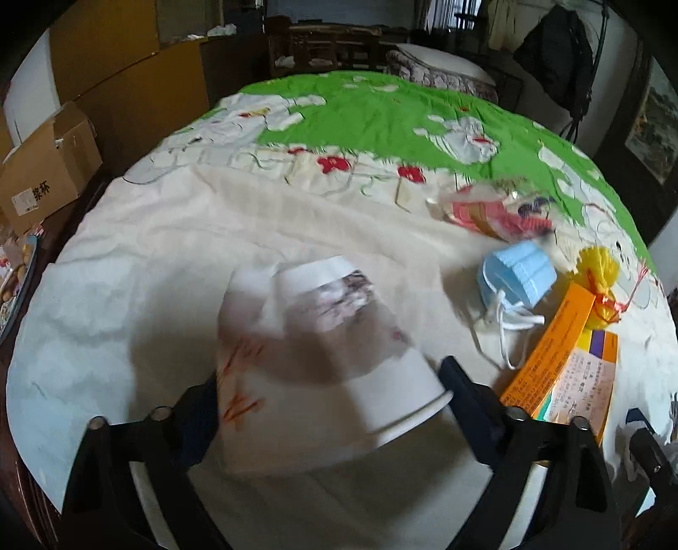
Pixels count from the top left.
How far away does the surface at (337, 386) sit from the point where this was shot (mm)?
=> Around 77mm.
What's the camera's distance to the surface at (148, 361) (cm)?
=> Around 10.6cm.
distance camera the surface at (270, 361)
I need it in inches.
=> Around 3.2in.
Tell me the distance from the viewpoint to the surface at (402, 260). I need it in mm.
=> Around 144mm.
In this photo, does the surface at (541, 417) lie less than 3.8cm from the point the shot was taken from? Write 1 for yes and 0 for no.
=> 0
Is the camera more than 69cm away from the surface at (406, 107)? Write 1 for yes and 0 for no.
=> 0
